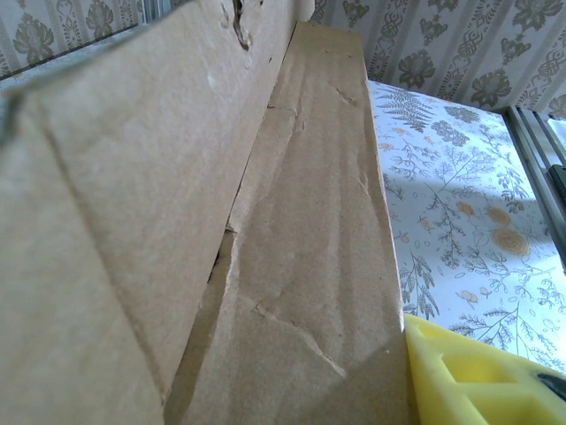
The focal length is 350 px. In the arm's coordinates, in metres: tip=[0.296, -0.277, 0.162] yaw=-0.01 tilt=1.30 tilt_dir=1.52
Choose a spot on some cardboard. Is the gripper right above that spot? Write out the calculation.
Cardboard: at (292, 266)
Going straight down, the gripper lands at: (292, 339)
Error right in the image ≈ -0.002 m
Error up in the image ≈ 0.006 m
Image right, in the arm's axes = (cos(yaw), sin(yaw)) = (cos(-0.01), sin(-0.01)) = (1.000, -0.010)
Image up, in the arm's axes = (-sin(yaw), cos(yaw)) = (0.010, 1.000)
Move = error right × image right + error up × image up = -0.002 × (1.000, -0.010) + 0.006 × (0.010, 1.000) = (-0.002, 0.006) m
Target = tip + move = (0.296, -0.277) + (-0.002, 0.006) = (0.294, -0.271) m
Length of the move = √((-0.002)² + 0.006²) = 0.006 m
Lined up (within 0.02 m)? 0.006 < 0.02, so yes
